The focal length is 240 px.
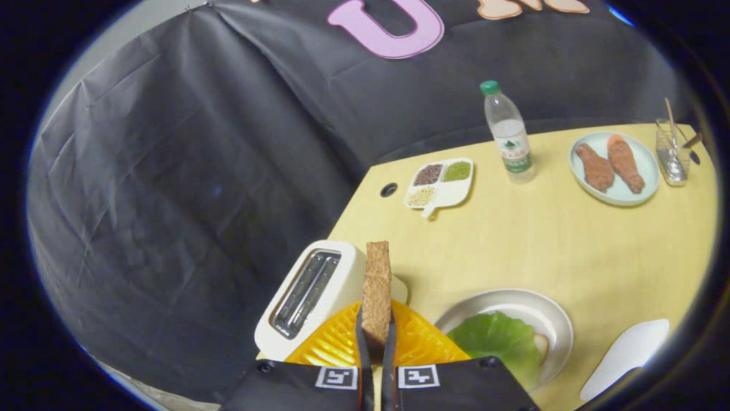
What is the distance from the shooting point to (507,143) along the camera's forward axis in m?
0.336

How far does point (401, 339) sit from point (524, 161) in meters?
0.407

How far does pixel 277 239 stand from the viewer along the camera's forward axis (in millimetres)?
753

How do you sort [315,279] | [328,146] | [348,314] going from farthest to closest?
[328,146] > [315,279] > [348,314]

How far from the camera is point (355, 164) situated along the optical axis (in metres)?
0.899

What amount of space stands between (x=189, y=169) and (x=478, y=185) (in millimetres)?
800

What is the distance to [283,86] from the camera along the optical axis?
28.59 inches

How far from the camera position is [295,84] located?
2.337 feet

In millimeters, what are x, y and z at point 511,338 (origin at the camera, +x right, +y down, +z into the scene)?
(172, 182, 198)

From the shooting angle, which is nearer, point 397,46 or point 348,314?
point 348,314

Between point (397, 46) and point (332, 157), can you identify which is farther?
point (332, 157)

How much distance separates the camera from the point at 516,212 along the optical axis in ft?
1.165

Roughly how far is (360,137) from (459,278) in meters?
0.652

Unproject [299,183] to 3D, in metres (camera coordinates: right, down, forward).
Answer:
(-0.234, -0.090, 0.817)

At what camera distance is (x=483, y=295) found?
264mm

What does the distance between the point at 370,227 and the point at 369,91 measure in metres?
0.469

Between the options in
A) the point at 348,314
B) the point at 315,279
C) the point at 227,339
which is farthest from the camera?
the point at 227,339

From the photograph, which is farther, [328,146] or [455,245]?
[328,146]

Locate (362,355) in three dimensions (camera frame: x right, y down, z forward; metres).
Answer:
(-0.002, 0.068, 0.076)

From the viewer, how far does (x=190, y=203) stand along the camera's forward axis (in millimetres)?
574

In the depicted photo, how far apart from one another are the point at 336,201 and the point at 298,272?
1.942 ft

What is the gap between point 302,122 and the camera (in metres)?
0.788

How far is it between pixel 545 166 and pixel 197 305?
1.015 meters
